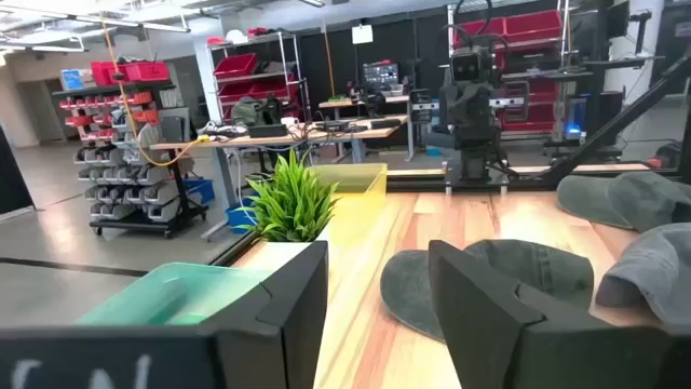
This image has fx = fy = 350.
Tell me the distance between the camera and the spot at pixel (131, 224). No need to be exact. About 10 ft from the camera.
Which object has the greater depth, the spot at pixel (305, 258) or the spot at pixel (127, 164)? The spot at pixel (127, 164) sits farther back.
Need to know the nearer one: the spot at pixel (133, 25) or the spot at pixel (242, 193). Pretty sure it's the spot at pixel (242, 193).
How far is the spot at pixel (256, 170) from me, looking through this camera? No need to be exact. Approximately 12 ft.
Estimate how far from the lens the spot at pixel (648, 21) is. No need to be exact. Close to 11 ft.
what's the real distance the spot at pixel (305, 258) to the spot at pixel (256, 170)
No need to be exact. Roughly 12 ft.
